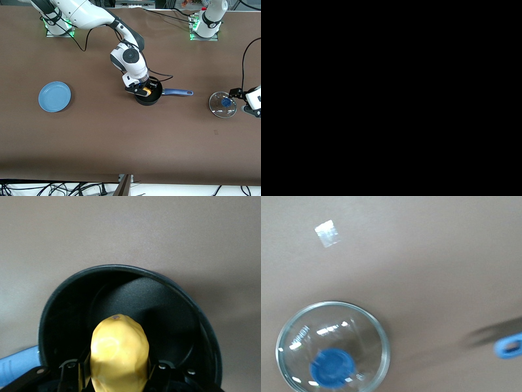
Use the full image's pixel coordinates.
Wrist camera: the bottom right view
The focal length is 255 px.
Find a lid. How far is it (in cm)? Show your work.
Location: (333, 352)
Edges: (276, 352), (389, 352)
Apparent span = 389 - 276 = 113 px
Real span ≈ 17.8 cm
Depth = focal length · real span / apparent span = 255 · 17.8 / 113 = 40.2 cm
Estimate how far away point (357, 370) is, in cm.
41.8
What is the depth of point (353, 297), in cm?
38.5
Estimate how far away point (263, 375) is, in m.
0.404
